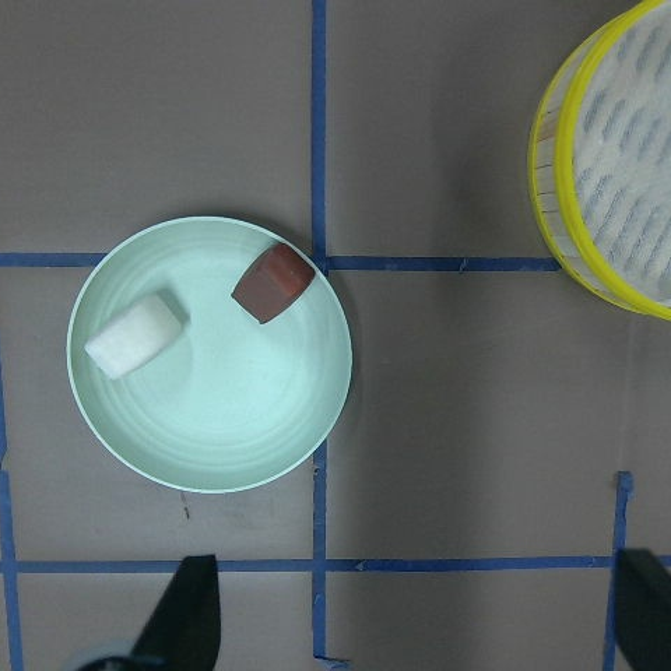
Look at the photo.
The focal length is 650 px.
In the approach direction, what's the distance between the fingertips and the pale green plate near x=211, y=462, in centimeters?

31.6 cm more.

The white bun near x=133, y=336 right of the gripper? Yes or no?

no

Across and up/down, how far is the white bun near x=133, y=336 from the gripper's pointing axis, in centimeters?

To center the white bun near x=133, y=336 on the tool axis, the gripper moves 16.8 cm to the left and 2.7 cm up.

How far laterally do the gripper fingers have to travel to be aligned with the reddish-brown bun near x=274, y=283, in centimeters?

Estimate: 7.1 cm to the left.

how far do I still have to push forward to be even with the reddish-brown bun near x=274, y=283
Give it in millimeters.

The reddish-brown bun near x=274, y=283 is 266 mm ahead.

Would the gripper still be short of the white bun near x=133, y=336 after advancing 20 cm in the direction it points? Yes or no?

yes

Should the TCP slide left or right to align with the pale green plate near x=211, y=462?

I'm going with left.

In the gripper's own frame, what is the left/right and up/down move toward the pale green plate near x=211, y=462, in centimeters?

Move 12.7 cm to the left and 7.1 cm down.

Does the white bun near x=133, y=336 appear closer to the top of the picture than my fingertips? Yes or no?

Yes.

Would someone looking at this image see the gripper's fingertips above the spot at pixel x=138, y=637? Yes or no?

Yes.

